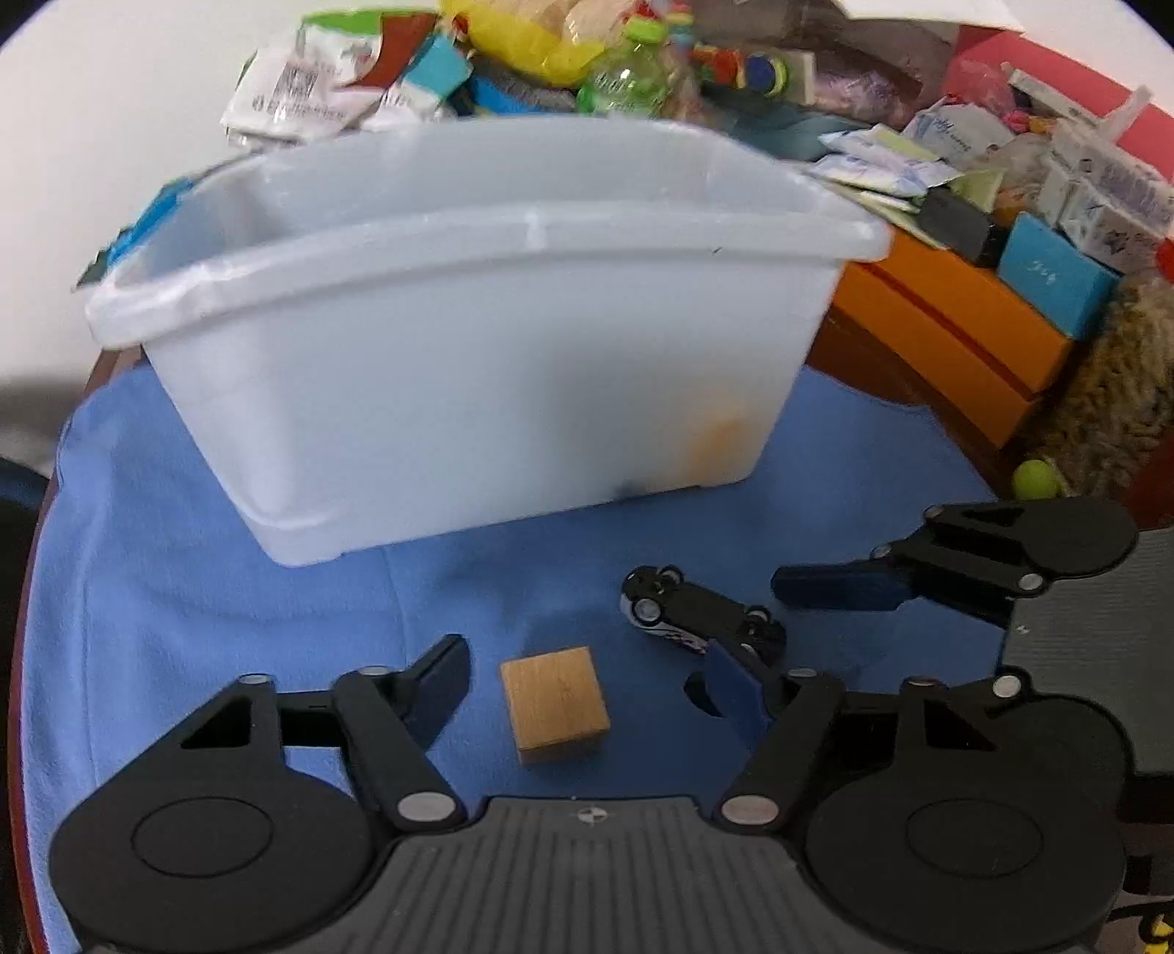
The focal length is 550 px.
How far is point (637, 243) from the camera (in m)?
0.134
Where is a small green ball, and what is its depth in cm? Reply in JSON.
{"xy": [1037, 481], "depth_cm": 26.6}
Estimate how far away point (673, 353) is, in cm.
18.3
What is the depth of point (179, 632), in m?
0.182
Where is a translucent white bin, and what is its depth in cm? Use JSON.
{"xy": [446, 326], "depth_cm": 14.7}
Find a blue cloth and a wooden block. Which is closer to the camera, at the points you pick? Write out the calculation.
Blue cloth: pixel (156, 597), depth ≈ 18.9 cm
Wooden block: pixel (552, 693), depth ≈ 16.3 cm
Comparison: 16.3 < 18.9
Closer: wooden block
